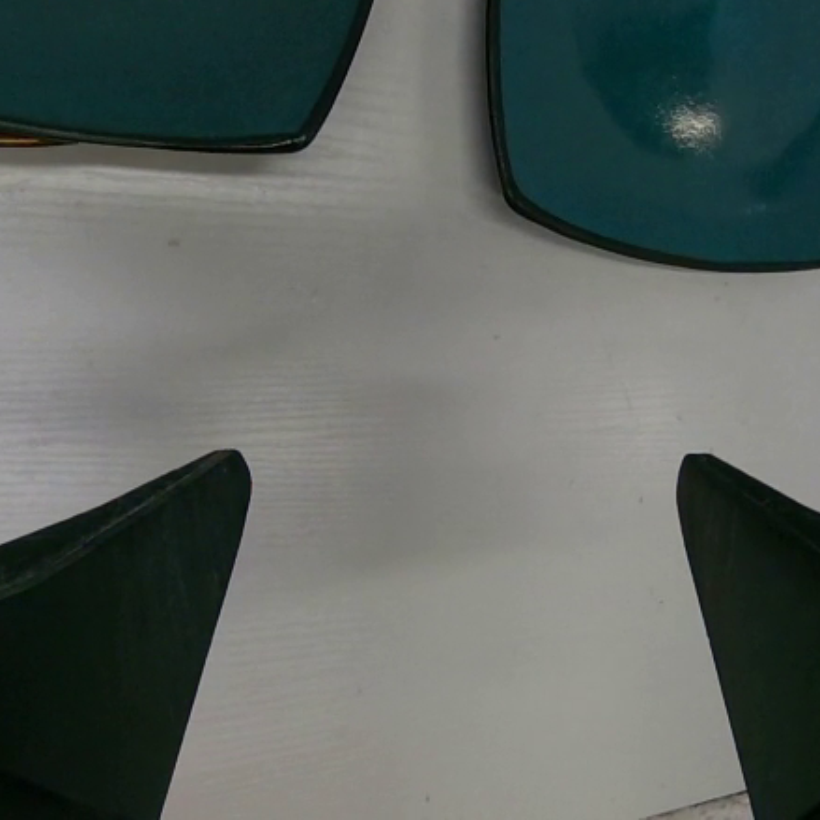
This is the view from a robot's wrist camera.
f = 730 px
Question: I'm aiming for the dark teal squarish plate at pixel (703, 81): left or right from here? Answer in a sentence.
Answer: Compared with the jaws, the dark teal squarish plate at pixel (703, 81) is off to the right.

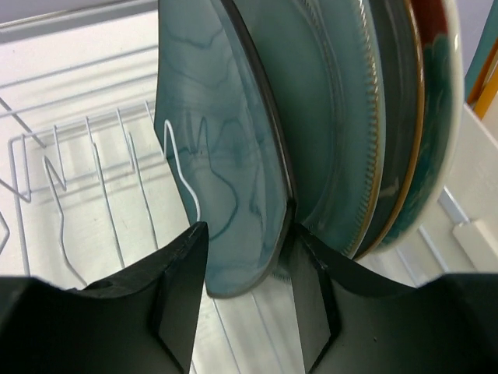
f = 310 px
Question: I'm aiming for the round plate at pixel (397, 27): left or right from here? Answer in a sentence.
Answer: Compared with the jaws, the round plate at pixel (397, 27) is off to the right.

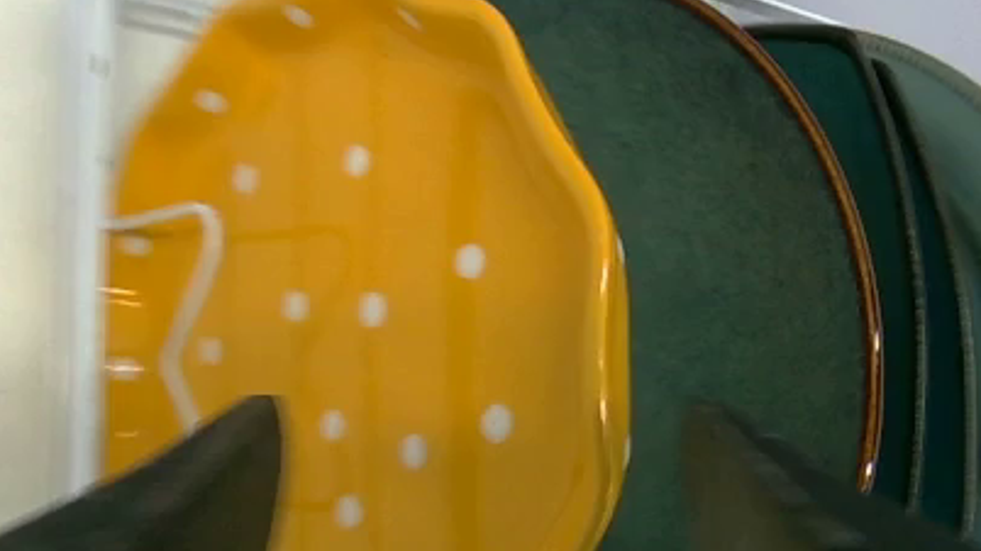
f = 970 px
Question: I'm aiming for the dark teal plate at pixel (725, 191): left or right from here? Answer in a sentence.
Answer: Compared with the jaws, the dark teal plate at pixel (725, 191) is off to the right.

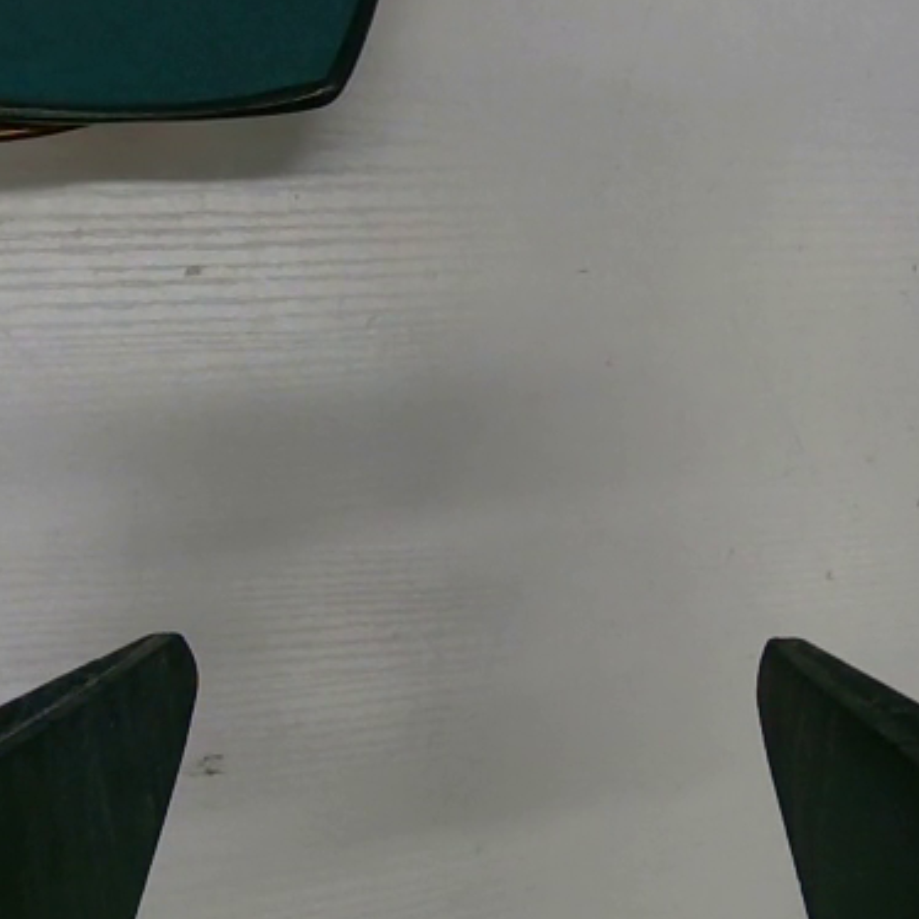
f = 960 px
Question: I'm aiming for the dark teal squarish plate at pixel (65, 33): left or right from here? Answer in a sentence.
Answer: Compared with the jaws, the dark teal squarish plate at pixel (65, 33) is off to the left.

